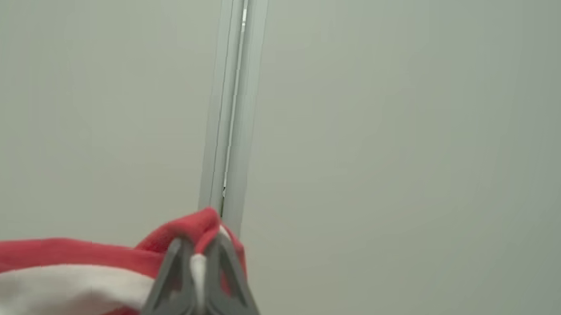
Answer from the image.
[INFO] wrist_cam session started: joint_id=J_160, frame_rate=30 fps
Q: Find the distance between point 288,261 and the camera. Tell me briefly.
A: Roughly 61.0 cm.
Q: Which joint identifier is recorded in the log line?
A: The joint identifier is J_160.
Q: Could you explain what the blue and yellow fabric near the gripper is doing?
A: The fabric near the gripper is red and white rather than blue and yellow, and it is bunched up at the gripper's fingers.
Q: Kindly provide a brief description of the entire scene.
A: A gripper with grey fingers is at the bottom of the view, together with a piece of red and white fabric. Behind them are plain, pale panels divided by a narrow strip with a dark gap running along it.
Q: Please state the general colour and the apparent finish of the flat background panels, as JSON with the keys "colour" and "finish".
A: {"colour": "pale grey", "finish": "plain and smooth"}
